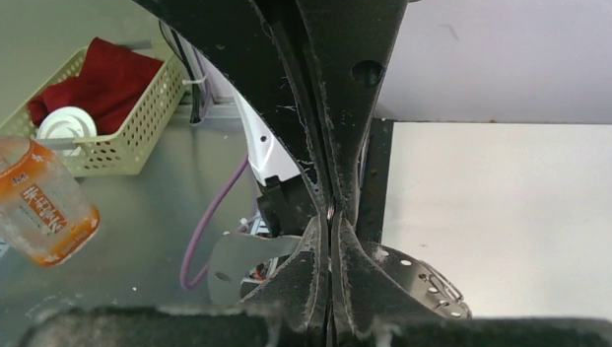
In this image, the depth of pixel column 170, row 154 is roughly 0.69 m.
The camera sees pixel column 105, row 160 at a depth of 0.64 m.
Taking pixel column 155, row 258 as the reference, pixel column 28, row 104 is farther away by 0.16 m.
The camera is separated from pixel column 130, row 98 by 0.75 m.
Of pixel column 331, row 230 and pixel column 137, row 264, nearest the camera position is pixel column 331, row 230.
